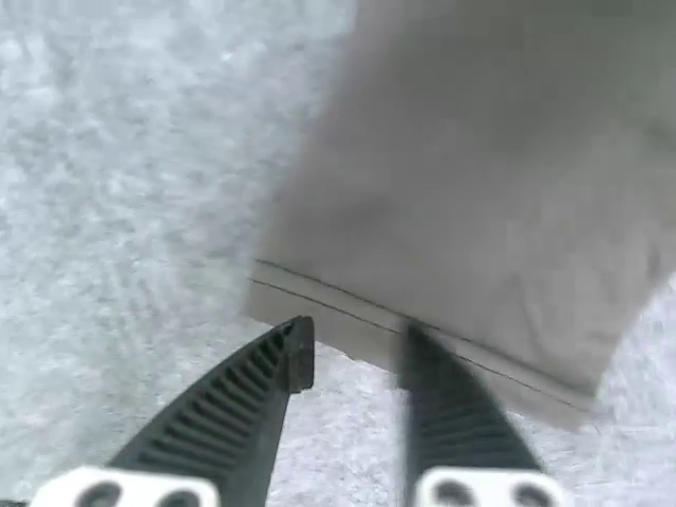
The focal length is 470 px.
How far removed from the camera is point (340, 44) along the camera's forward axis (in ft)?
0.54

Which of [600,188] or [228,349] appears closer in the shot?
[600,188]

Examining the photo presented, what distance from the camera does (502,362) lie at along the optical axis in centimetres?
18.8

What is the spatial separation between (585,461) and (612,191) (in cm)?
14.7

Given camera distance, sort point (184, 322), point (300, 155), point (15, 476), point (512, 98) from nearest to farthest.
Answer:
point (512, 98) < point (300, 155) < point (184, 322) < point (15, 476)

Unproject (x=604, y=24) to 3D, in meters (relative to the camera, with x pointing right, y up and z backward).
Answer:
(0.082, 0.073, -0.151)

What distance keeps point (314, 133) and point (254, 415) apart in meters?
0.11

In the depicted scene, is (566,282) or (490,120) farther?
(566,282)

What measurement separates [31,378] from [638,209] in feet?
0.88

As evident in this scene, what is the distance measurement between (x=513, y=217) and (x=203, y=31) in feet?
0.42

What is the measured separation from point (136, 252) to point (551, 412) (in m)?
0.18

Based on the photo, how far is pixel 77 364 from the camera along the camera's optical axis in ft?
0.72

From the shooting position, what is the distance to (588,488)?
0.25 meters

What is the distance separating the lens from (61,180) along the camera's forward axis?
0.608 ft

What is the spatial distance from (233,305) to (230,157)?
0.06 m

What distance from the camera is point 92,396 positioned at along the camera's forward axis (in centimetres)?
22.5

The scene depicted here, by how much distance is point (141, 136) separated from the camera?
0.18m

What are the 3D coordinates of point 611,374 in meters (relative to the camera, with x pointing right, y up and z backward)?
(0.121, -0.055, -0.220)

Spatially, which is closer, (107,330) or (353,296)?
(353,296)

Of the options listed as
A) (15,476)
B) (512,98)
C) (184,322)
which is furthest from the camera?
(15,476)

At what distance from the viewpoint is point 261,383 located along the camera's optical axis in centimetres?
10.6

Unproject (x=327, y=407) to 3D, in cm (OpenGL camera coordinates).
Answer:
(-1.0, -7.3, -22.8)

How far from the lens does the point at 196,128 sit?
178mm
